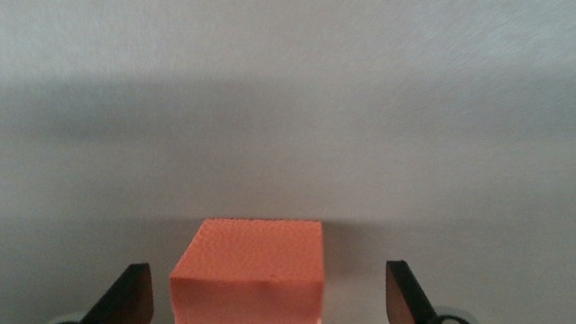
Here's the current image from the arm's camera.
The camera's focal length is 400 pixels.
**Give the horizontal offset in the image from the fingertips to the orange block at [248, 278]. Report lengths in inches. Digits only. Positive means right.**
-0.2

